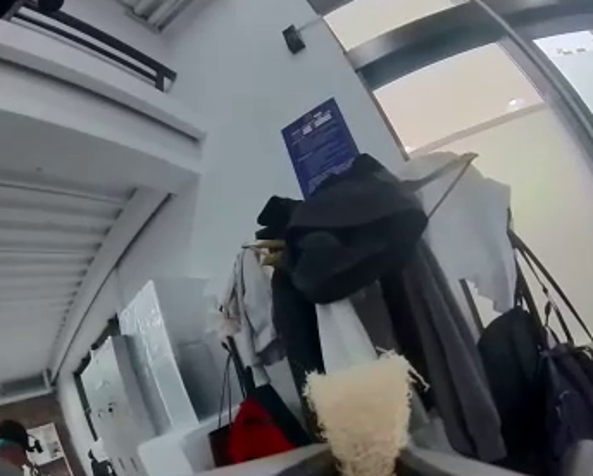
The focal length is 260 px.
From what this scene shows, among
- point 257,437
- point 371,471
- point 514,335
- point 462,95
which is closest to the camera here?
point 371,471

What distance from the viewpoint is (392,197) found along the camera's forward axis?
0.59m

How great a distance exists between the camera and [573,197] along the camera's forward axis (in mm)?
850

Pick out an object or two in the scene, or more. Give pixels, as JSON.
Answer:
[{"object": "brush", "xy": [361, 413]}]

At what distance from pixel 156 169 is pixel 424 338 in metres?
1.70

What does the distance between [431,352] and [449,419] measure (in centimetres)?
16.5

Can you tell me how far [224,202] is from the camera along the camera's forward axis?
60.50 inches

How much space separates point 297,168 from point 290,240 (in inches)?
29.30

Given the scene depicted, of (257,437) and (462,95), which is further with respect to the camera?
(462,95)

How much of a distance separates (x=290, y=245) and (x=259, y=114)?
117.9 cm

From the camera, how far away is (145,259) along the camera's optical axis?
1974 millimetres

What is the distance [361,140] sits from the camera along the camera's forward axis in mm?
1136

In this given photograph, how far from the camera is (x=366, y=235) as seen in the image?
56.3 centimetres

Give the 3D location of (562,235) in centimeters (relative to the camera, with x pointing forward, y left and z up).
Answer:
(84.4, -122.4, 11.1)

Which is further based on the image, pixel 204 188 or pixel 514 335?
pixel 204 188

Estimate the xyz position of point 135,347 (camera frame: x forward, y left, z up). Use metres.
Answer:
(1.248, 0.874, -0.504)

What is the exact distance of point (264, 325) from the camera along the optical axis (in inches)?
31.20

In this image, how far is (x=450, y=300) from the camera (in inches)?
19.65
